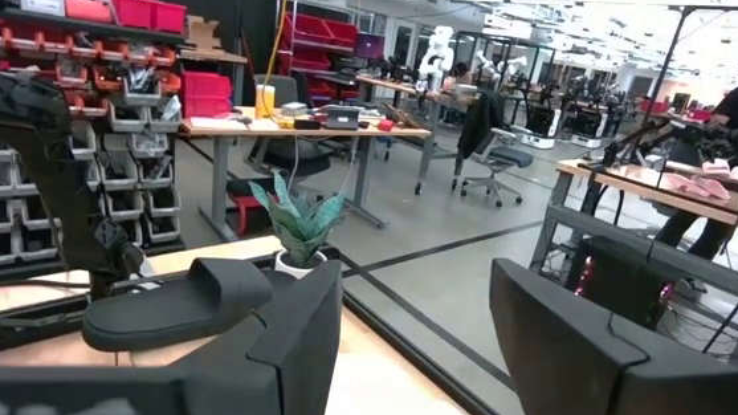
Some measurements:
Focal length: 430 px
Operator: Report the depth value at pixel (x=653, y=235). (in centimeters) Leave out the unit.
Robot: 257.7
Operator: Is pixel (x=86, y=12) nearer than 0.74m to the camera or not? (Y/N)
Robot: N.
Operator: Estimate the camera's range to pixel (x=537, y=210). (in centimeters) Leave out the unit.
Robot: 425.0
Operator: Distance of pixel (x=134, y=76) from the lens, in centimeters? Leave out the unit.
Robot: 194.0
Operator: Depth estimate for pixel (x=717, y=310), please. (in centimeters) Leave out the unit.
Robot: 246.4
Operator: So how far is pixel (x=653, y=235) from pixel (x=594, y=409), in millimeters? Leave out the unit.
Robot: 3049
